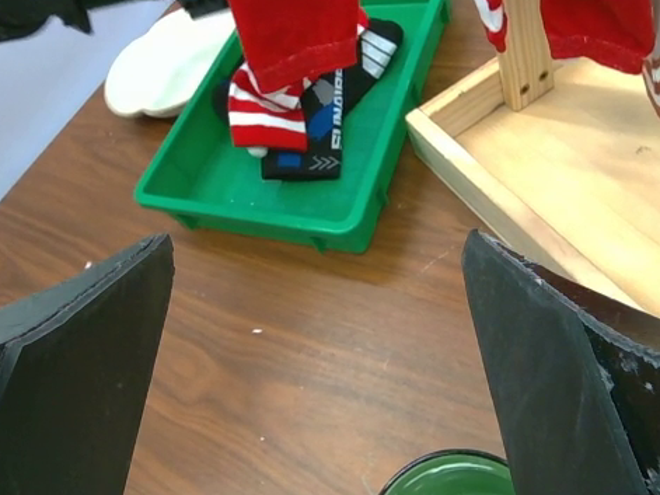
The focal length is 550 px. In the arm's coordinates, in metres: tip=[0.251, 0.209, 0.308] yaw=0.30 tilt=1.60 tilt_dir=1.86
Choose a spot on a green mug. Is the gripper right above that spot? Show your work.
Green mug: pixel (450, 481)
Going straight down, the gripper lands at: (473, 486)
Gap right in the picture ≈ -0.005 m
Gap up in the picture ≈ -0.010 m
Picture right, in the arm's axes = (cos(yaw), sin(yaw)) = (cos(0.30), sin(0.30)) = (0.955, 0.296)
Picture up, in the arm's axes = (-sin(yaw), cos(yaw)) = (-0.296, 0.955)
Move = gap right · picture right + gap up · picture up = -0.005 · (0.955, 0.296) + (-0.010) · (-0.296, 0.955) = (-0.002, -0.011) m
Goal = tip + move = (0.251, 0.209) + (-0.002, -0.011) = (0.249, 0.198) m
Length of the move = √((-0.002)² + (-0.011)²) = 0.011 m
Lined up (within 0.02 m)? 0.011 < 0.02, so yes
